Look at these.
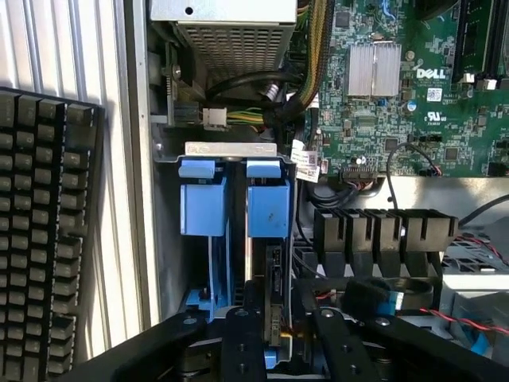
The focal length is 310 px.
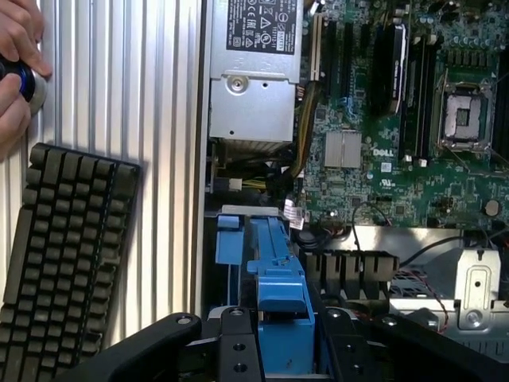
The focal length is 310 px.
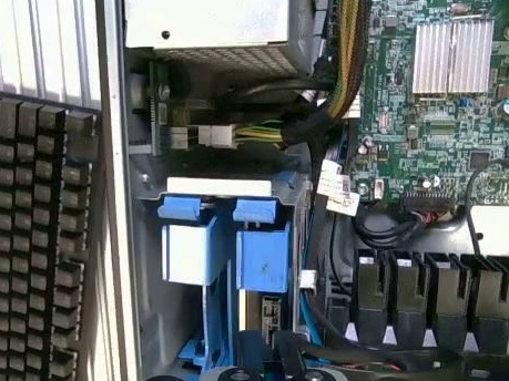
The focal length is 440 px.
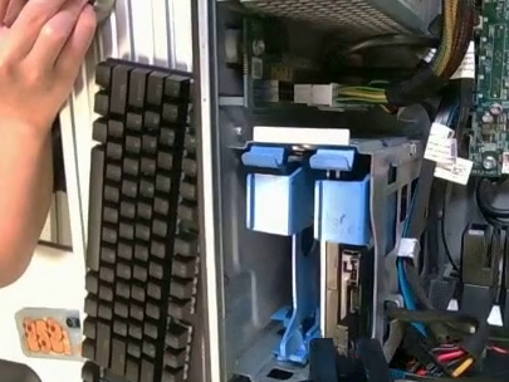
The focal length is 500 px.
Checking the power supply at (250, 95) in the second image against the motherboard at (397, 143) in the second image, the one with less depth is the power supply.
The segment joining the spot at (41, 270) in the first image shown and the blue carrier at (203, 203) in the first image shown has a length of 235 millimeters.
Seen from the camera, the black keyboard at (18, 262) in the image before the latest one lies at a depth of 353 millimeters.
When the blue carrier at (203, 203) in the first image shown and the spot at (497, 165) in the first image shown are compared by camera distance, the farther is the spot at (497, 165) in the first image shown.
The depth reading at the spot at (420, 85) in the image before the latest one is 282 millimeters.
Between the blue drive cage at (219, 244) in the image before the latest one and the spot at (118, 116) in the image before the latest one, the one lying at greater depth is the blue drive cage at (219, 244) in the image before the latest one.
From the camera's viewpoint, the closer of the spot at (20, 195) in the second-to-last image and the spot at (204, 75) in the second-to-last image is the spot at (204, 75) in the second-to-last image.
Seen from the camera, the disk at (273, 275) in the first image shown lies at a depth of 170 millimeters.
